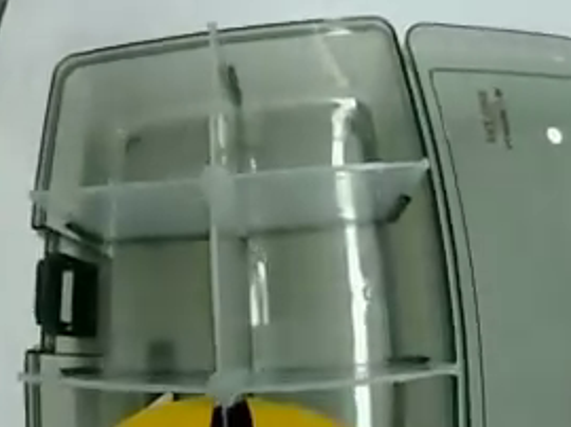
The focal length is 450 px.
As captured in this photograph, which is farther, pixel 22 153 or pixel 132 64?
pixel 22 153

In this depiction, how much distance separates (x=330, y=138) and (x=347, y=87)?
0.068ft

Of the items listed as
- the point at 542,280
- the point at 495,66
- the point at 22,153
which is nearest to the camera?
the point at 542,280

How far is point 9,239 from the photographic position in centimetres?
16.7

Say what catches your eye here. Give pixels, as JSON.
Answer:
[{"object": "clear plastic box", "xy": [400, 117]}, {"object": "clear divider", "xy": [214, 136]}]

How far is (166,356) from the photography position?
15.0 centimetres

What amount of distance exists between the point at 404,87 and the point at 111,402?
14.9 cm

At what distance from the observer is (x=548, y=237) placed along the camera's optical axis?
0.429ft

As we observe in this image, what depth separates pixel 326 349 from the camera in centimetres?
14.9

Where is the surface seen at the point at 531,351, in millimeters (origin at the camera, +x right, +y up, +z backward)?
(78, -43, -120)

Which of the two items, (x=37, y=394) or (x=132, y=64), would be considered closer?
(x=37, y=394)

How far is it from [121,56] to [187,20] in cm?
7.1

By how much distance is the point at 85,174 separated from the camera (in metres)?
0.151

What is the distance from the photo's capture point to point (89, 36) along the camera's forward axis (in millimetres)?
197

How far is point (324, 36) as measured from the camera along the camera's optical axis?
0.137 m

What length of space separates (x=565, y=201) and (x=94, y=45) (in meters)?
0.216

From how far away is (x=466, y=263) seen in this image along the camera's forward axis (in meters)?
0.126

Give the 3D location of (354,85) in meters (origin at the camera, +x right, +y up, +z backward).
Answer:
(0.026, 0.047, -0.161)
